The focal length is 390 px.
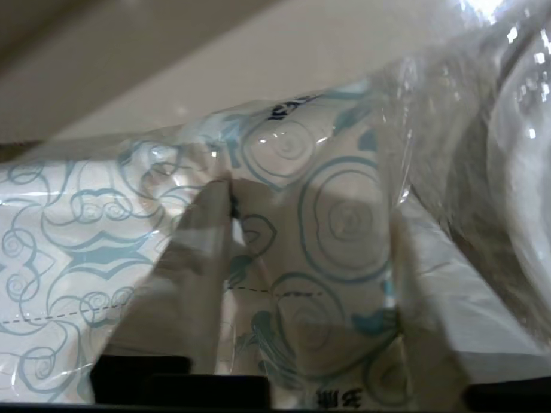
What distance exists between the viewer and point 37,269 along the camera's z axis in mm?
156

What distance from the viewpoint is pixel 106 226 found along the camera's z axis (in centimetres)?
15.4

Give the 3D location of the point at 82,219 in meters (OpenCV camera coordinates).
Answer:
(-0.078, 0.005, 0.154)

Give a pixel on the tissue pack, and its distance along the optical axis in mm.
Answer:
(34, 250), 156 mm

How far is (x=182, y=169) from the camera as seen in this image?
150mm

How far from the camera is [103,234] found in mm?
154

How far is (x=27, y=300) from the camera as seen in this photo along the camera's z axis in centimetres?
15.7

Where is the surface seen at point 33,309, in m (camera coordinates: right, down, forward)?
(-0.101, 0.043, 0.157)

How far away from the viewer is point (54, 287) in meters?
0.157

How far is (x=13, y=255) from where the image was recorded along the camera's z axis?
15.6 cm

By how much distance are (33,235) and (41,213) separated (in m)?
0.010

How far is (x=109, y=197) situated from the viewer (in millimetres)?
151
